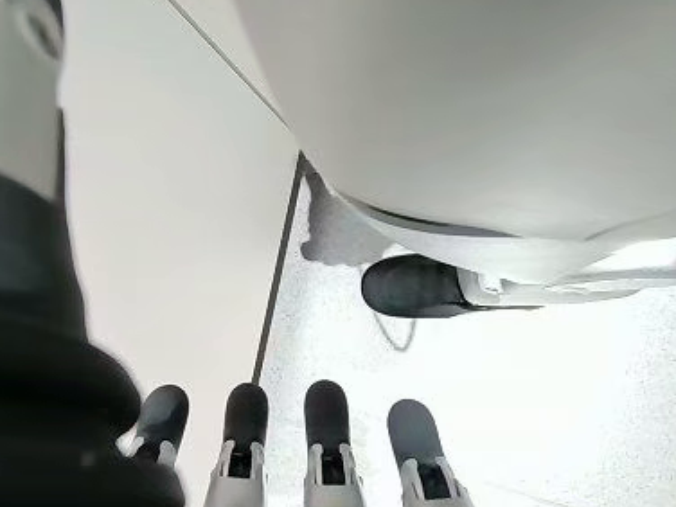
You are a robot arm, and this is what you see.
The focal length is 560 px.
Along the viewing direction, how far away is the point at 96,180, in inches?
I'd say 9.8 inches.
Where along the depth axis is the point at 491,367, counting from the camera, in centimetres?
The point at 491,367 sits about 56.3 centimetres away.
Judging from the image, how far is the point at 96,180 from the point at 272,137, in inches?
Approximately 9.1 inches.
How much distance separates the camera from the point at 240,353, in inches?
Close to 18.8 inches.
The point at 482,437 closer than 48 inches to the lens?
yes
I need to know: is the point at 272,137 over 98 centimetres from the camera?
no
